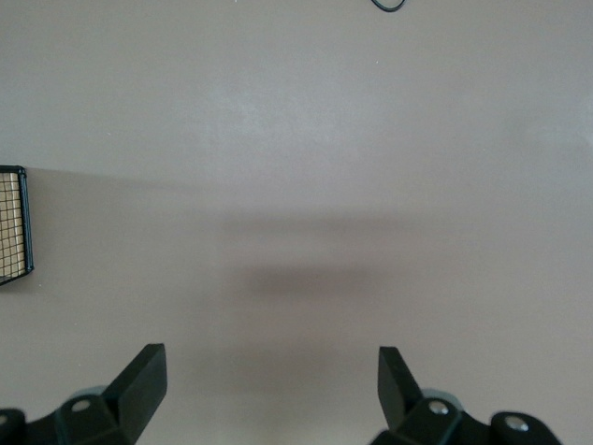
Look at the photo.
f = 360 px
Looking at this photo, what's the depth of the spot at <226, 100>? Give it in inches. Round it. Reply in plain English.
Around 20 in.

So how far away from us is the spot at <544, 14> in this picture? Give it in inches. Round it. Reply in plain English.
I'd estimate 19 in.

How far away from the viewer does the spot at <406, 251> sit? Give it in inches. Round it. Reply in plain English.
It's about 21 in away.

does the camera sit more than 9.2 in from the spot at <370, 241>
yes

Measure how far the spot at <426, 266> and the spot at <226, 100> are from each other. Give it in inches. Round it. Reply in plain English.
~15 in

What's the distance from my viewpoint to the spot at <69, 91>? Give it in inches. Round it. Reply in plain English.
Roughly 20 in from the viewpoint.

